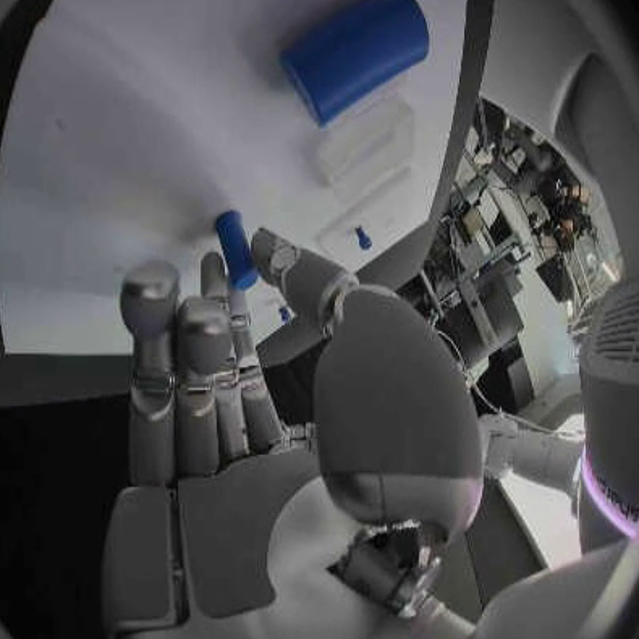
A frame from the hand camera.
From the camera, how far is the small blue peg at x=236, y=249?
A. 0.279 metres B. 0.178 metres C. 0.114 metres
C

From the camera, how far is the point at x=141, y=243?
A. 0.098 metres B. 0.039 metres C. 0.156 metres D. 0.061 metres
A

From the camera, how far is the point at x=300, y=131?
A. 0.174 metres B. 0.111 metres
B

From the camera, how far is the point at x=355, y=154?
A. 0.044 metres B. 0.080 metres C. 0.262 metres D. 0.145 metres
D

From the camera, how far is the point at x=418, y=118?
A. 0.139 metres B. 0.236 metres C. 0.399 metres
A

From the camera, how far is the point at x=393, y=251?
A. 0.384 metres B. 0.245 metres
A

